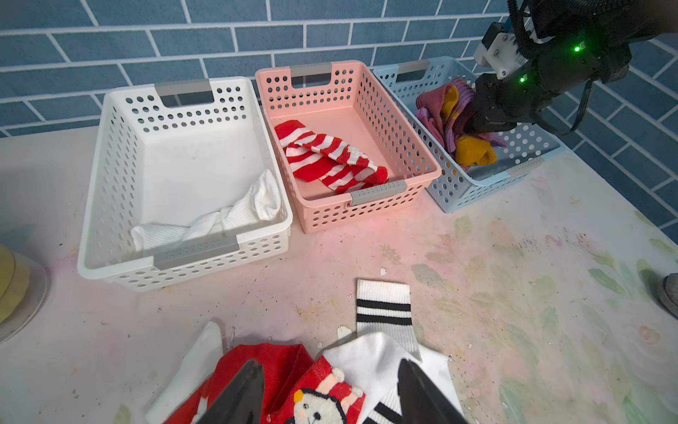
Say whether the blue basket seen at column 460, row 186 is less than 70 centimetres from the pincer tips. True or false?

true

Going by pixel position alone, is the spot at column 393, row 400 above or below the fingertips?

below

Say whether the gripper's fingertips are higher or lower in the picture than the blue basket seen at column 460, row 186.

lower

